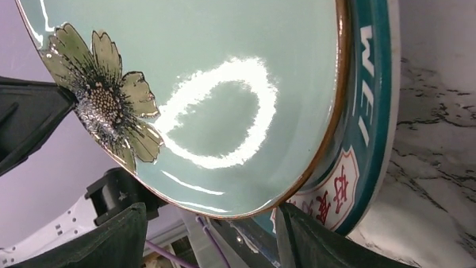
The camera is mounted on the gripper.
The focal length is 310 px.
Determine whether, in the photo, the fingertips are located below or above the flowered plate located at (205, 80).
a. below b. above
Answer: a
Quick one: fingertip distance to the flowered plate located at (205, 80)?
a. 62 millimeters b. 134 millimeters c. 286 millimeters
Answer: a
